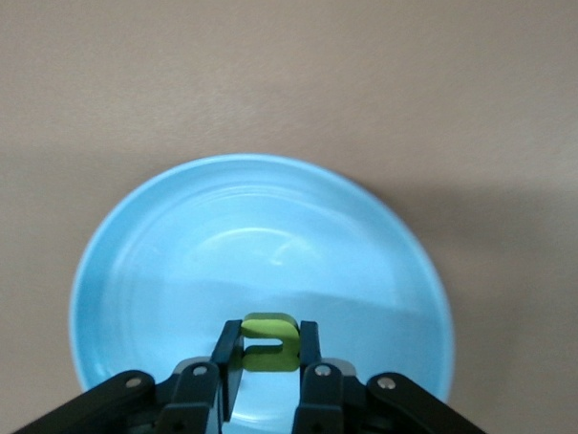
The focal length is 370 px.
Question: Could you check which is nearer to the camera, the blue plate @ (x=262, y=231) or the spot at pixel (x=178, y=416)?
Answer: the spot at pixel (x=178, y=416)

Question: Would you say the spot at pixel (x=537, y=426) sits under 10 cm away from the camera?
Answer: no

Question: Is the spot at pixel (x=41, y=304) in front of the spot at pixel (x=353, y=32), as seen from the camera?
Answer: no

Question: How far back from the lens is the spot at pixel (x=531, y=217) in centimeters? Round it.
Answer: approximately 19 cm

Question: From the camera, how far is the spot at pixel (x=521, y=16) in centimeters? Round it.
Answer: approximately 18 cm

